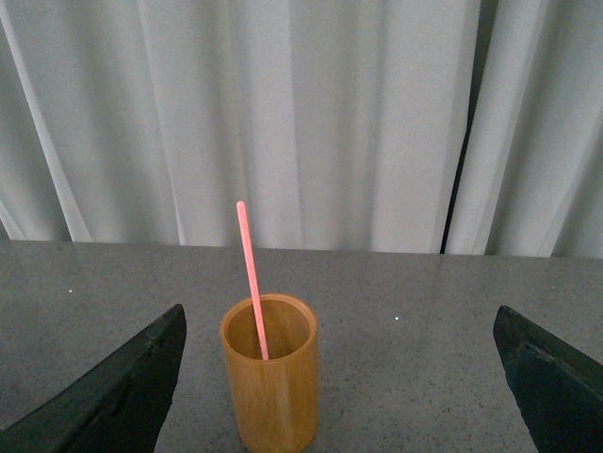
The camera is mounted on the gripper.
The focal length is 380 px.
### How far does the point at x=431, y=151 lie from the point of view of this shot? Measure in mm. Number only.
546

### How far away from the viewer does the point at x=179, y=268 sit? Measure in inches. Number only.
24.0

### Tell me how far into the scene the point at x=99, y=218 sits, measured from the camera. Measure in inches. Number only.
26.1

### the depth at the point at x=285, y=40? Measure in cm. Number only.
47.9

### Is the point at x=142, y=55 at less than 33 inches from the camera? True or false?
true

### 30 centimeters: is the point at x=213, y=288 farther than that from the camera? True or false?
true

